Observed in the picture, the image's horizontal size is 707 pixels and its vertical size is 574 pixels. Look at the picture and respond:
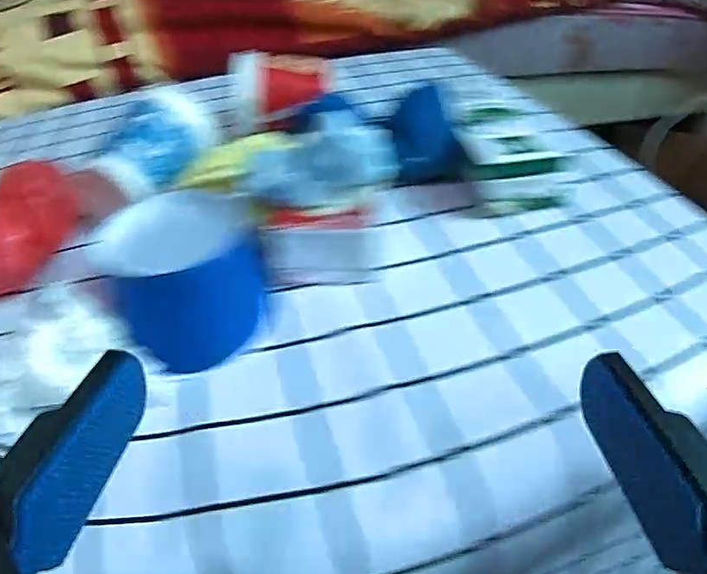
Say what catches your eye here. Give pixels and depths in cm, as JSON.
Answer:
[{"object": "red-and-white cup", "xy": [279, 89], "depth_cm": 37.6}, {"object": "white checked cloth", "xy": [417, 394], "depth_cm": 21.1}, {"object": "blue cup", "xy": [193, 300], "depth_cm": 20.7}, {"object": "red bag", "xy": [17, 240], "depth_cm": 24.9}, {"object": "green-and-white box", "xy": [512, 158], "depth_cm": 28.4}]

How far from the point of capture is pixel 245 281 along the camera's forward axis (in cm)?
22.4

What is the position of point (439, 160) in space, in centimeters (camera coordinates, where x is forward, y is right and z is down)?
(31.9, 5.4, -7.8)

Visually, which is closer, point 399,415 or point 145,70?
point 399,415

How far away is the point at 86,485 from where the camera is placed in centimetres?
8.6

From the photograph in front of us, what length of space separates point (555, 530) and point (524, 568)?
0.02 metres

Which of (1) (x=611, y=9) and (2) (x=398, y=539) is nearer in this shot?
(2) (x=398, y=539)

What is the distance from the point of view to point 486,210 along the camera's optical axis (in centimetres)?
30.9

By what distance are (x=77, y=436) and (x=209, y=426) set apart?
0.402 ft

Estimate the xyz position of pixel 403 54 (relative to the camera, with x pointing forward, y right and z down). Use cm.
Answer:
(57.2, 5.9, -27.0)

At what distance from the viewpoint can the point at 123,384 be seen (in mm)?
105

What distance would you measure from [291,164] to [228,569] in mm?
183

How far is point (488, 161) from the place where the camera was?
28.4cm

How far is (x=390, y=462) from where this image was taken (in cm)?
18.8

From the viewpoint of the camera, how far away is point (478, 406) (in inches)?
8.02

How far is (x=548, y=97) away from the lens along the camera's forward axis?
761 millimetres

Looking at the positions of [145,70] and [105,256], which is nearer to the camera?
[105,256]

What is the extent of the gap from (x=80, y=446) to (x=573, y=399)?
0.18 m
